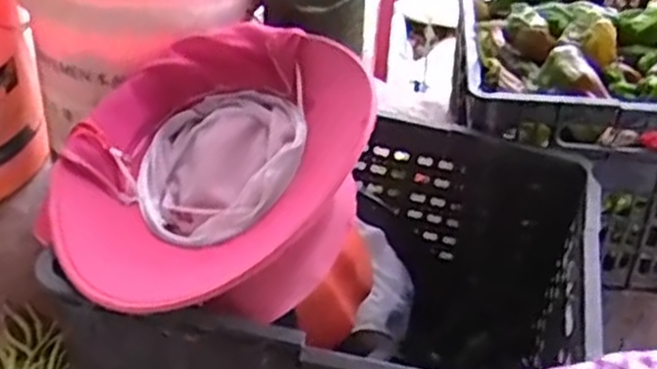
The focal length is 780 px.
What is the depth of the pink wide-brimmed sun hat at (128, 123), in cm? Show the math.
Opposite edges: (68, 281), (348, 49)
Real span ≈ 34.1 cm
Span in the image = sqrt((348 - 68)^2 + (281 - 49)^2) = 364 px
Depth = focal length * real span / span in the image = 780 * 34.1 / 364 = 73.1 cm
